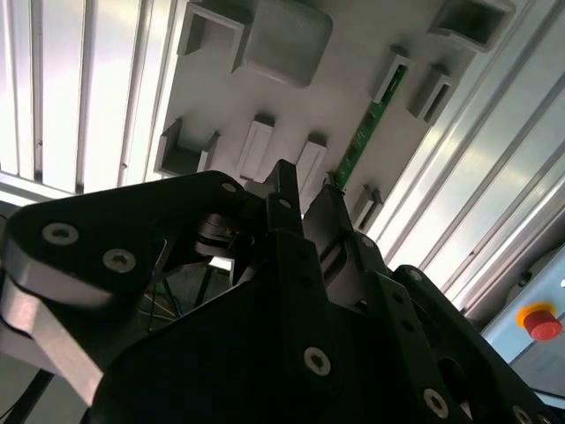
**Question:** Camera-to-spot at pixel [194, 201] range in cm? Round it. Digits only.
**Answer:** 10

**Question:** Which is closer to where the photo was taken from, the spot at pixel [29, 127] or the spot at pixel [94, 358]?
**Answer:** spot at pixel [94, 358]

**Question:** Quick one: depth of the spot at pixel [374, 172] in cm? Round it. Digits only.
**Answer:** 31

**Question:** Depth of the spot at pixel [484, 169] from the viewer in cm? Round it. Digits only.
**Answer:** 31

